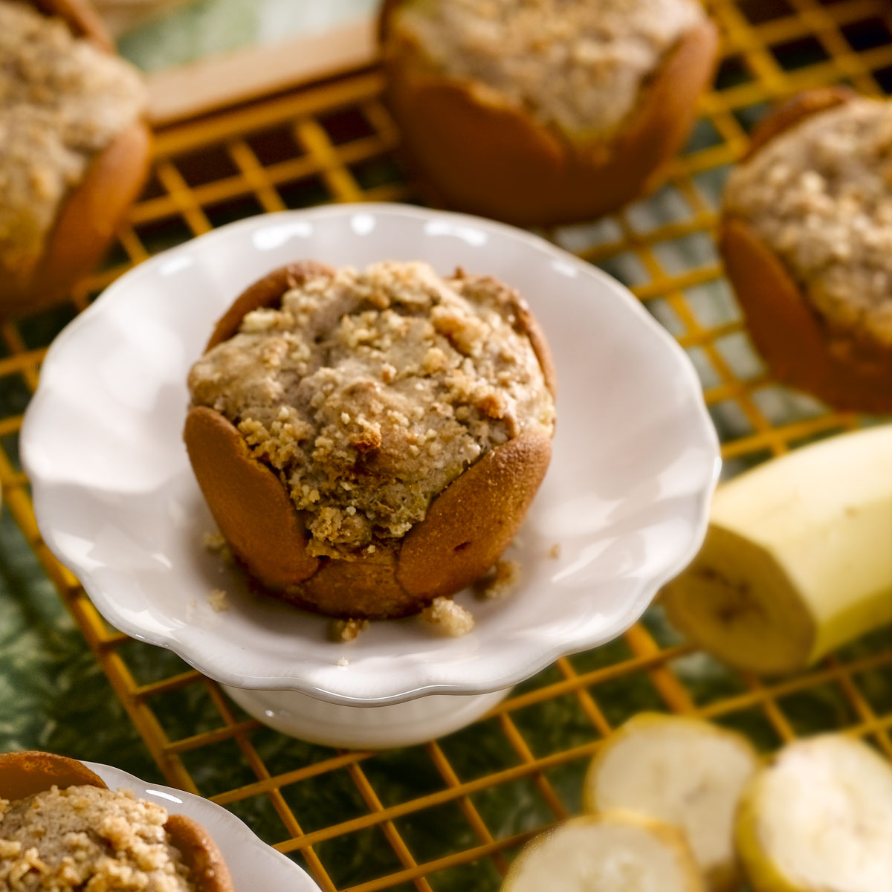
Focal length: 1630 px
To grasp the muffin at <372, 432>, the gripper must open about 0.07 m.
A gripper closing on the peeled banana end needs an opening of about 0.03 m.
Comparing how far the muffin crumb at <447, 617> and the peeled banana end are from the camera, the nearer is the muffin crumb.
The small white dish at <273, 643> measures 0.13 m across.
Of the golden brown muffin crust at <527, 150> and the small white dish at <273, 643>, the one nearer the lens is the small white dish.
